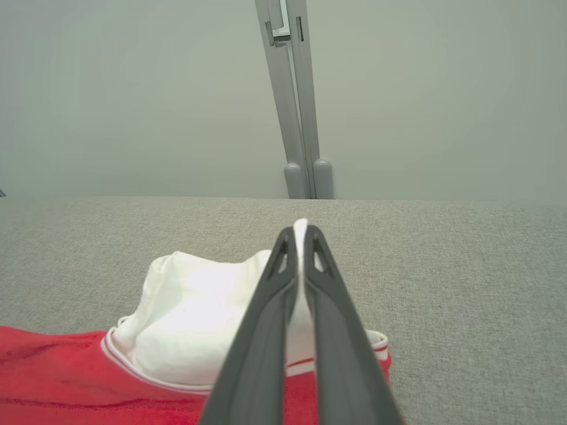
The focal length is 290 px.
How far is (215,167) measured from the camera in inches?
24.75

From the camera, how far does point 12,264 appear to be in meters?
0.309

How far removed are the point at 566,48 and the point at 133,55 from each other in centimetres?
65.3

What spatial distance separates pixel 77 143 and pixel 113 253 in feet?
1.651

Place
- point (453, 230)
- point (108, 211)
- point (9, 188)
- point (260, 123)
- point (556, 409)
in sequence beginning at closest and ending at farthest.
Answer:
1. point (556, 409)
2. point (453, 230)
3. point (108, 211)
4. point (260, 123)
5. point (9, 188)

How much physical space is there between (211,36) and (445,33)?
0.344 metres

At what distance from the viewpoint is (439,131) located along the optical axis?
1.590 ft

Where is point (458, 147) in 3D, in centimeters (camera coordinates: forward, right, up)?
(49.5, 30.4, 11.4)

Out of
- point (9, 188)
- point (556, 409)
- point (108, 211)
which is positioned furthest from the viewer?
point (9, 188)

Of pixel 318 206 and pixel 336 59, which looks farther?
pixel 336 59

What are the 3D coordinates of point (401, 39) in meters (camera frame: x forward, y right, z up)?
(0.406, 0.169, 0.248)

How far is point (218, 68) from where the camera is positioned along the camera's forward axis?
1.586 feet

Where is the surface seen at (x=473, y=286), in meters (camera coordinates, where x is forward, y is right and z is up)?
(0.216, 0.144, -0.056)

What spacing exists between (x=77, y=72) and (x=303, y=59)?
42.1 centimetres

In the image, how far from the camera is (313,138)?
0.542 metres

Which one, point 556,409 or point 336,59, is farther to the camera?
point 336,59

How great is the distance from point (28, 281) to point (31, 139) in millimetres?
562

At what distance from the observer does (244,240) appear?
0.945 feet

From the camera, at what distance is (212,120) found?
0.551 meters

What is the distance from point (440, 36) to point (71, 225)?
0.542 metres

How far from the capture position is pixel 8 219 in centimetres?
37.4

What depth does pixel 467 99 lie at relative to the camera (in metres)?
0.440

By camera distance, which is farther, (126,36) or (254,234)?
(126,36)
